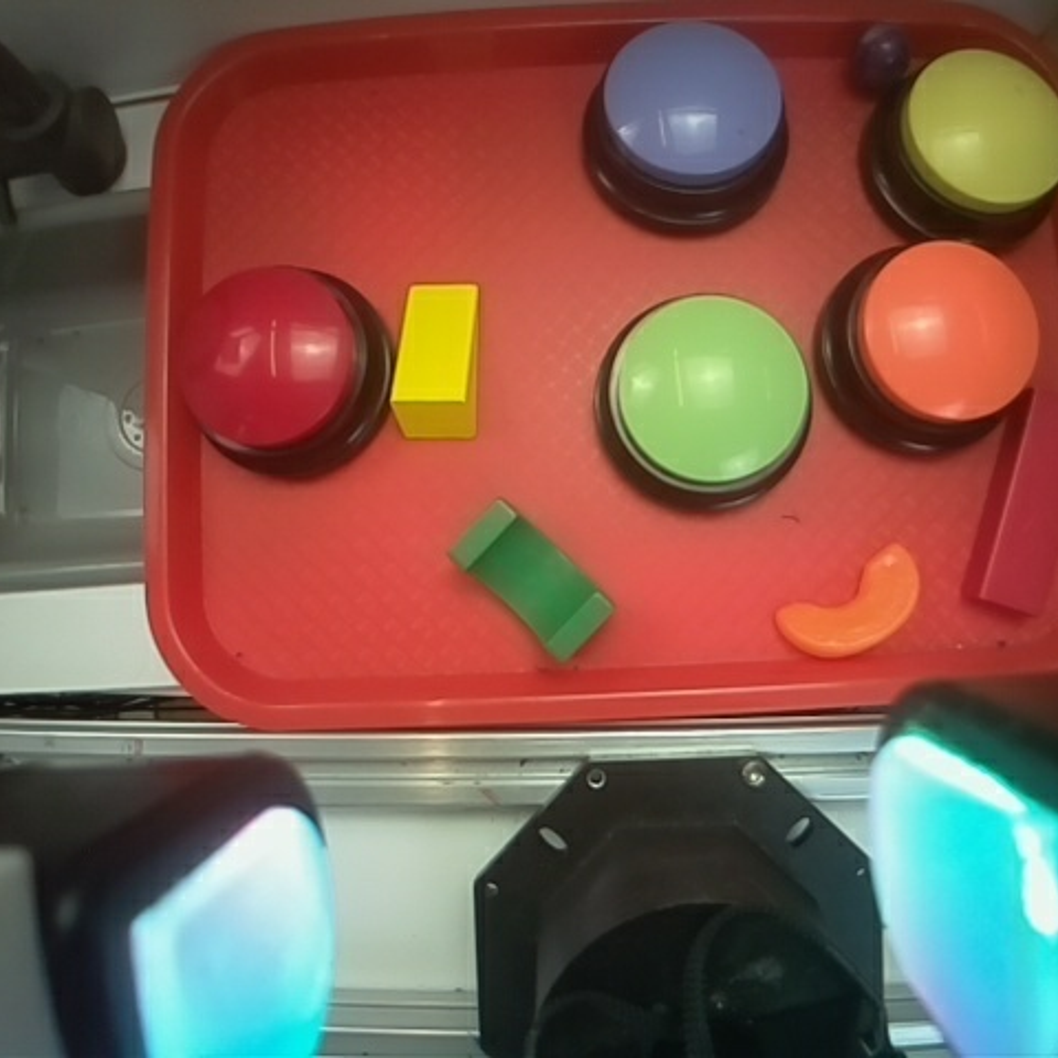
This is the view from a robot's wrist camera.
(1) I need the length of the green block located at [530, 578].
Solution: It measures roughly 6.1 cm.
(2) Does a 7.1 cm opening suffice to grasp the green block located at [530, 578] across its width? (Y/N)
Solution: Y
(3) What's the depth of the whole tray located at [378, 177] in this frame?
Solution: The depth is 30.3 cm.
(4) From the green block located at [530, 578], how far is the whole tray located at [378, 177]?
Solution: About 18.5 cm apart.
